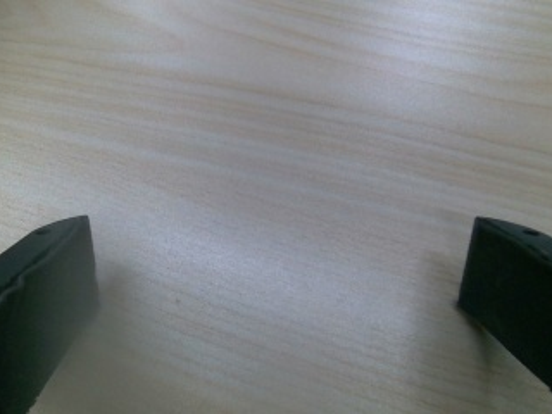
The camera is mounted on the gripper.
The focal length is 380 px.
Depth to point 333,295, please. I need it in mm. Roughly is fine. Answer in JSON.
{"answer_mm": 100}
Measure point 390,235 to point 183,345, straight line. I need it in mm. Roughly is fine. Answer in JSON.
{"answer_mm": 64}
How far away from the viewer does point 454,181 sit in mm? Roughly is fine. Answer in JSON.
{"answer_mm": 118}
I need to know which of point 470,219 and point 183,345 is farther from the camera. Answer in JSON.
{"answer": "point 470,219"}
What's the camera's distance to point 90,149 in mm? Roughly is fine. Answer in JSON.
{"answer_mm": 114}
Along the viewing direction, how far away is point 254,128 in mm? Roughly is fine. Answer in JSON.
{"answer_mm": 122}
